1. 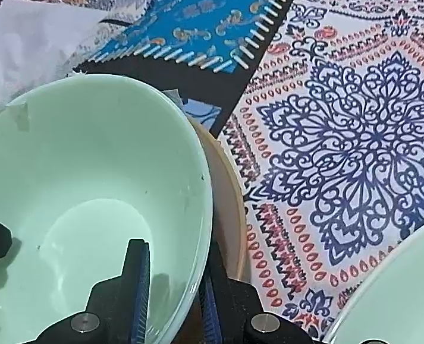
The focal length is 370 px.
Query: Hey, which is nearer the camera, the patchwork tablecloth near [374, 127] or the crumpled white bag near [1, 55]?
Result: The patchwork tablecloth.
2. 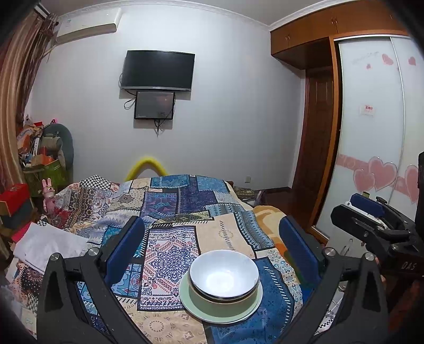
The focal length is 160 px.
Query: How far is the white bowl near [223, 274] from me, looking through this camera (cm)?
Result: Approximately 33.2 cm.
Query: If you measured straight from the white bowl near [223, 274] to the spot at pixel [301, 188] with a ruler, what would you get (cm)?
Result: Approximately 231.8 cm.
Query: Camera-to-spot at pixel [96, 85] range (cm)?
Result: Approximately 121.0 cm.
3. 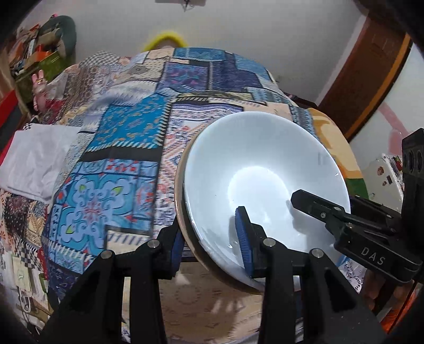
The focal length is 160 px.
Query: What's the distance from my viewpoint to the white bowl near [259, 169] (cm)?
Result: Approximately 15.8 cm.
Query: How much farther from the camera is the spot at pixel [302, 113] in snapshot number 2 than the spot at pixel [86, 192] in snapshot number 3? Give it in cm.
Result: 194.7 cm.
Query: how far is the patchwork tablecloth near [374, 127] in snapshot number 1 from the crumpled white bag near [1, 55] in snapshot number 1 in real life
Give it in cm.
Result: Approximately 62.0 cm.
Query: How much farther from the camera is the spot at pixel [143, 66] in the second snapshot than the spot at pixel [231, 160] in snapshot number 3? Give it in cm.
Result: 113.7 cm.
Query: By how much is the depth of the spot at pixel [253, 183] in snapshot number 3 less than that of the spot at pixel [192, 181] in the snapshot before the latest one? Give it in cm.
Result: 88.9 cm.
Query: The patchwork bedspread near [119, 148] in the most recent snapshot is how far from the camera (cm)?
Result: Approximately 25.7 cm.
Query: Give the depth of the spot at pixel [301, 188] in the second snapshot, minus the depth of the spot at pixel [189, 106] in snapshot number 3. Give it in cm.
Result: 186.9 cm.
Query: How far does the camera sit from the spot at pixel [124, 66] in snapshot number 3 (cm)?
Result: Approximately 61.0 cm.
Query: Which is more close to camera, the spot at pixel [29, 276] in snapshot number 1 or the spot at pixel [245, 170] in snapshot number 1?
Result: The spot at pixel [29, 276] in snapshot number 1.
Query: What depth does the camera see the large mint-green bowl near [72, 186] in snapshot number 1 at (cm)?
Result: Approximately 16.6 cm.
